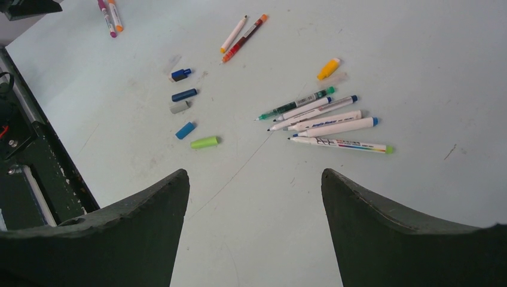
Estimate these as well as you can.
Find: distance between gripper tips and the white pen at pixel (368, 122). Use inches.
9.6 inches
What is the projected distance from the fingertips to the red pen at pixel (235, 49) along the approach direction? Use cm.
32.4 centimeters
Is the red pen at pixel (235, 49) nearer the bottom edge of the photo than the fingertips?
no
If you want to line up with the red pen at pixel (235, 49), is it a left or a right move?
left
